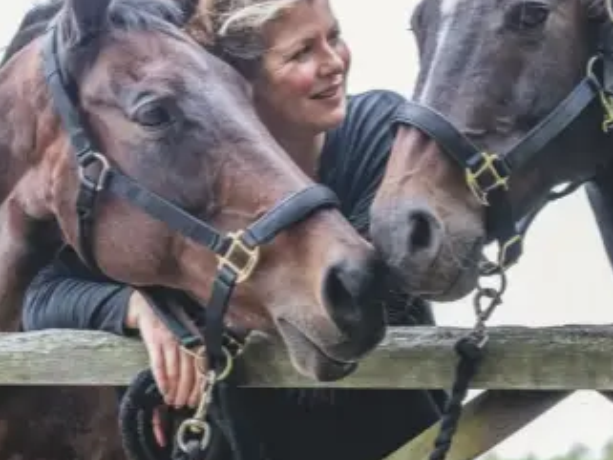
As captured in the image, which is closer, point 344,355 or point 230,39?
point 344,355

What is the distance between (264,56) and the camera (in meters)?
3.97

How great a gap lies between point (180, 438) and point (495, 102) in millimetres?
958

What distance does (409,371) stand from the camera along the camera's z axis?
3516 mm

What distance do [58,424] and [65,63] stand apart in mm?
846

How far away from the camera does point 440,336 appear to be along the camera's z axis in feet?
11.5

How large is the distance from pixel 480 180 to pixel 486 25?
15.3 inches

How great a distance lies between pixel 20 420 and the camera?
4109 millimetres

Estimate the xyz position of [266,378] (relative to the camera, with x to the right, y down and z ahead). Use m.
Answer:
(-0.08, 0.30, 3.60)

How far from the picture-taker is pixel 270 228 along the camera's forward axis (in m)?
3.40

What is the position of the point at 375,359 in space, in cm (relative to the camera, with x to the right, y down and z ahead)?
(14, 26, 353)

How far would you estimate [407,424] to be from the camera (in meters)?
4.03

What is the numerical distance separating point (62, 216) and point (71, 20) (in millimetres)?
434

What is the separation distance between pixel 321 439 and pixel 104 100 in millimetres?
896

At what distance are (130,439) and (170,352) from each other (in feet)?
0.88

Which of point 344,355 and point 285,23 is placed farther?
point 285,23

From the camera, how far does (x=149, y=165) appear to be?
367 cm

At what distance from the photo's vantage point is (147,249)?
3634mm

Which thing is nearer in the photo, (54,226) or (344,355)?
(344,355)

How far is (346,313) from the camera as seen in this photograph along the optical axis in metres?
3.27

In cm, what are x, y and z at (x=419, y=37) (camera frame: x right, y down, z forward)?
(25, -43, 397)
